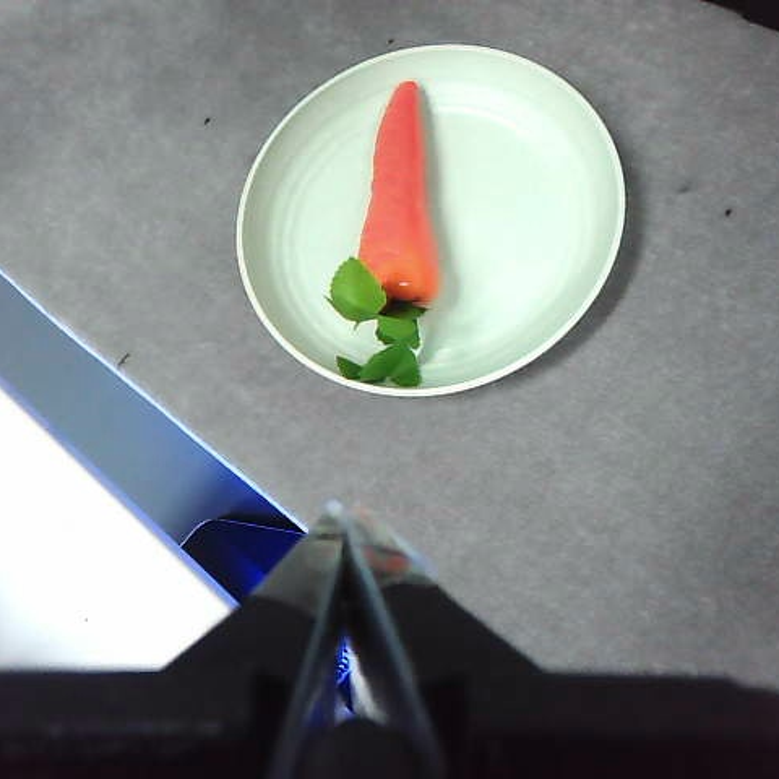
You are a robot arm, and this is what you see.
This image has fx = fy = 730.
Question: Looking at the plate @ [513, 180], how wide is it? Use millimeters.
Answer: About 198 millimeters.

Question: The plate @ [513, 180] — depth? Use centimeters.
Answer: Maybe 39.4 centimeters.

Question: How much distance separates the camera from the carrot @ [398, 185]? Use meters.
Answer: 0.373 meters from the camera.

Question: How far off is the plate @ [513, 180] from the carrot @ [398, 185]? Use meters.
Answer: Straight line: 0.067 meters.

